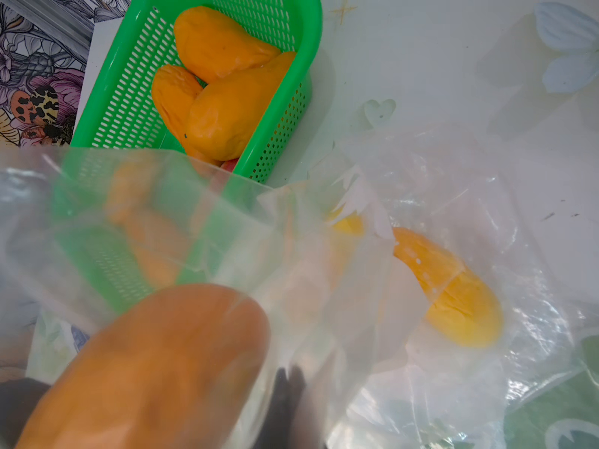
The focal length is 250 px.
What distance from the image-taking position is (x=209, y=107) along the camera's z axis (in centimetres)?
25.8

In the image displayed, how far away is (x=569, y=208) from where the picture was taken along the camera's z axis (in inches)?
9.06

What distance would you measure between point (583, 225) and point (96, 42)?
2.493ft

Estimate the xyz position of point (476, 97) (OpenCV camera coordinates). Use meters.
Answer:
(0.175, -0.117, 0.264)

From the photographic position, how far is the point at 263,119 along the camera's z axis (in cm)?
23.4

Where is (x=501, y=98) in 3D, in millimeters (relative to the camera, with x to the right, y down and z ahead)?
(193, -113, 257)

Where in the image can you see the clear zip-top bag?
[441, 195]

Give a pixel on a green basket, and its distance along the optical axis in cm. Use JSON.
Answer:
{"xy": [121, 97], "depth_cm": 33.6}

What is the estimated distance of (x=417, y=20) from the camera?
291 mm

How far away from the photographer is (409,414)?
24.3cm

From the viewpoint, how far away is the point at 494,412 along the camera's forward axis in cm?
22.7

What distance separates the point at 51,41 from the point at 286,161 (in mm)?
559

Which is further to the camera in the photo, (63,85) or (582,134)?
(63,85)

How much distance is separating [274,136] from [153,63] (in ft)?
0.732

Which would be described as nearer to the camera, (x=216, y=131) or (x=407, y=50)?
(x=216, y=131)

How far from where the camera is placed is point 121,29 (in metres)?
0.315

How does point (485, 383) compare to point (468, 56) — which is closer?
point (485, 383)

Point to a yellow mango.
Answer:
(452, 295)

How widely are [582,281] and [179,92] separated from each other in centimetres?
44.1

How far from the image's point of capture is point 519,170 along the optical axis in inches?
9.65
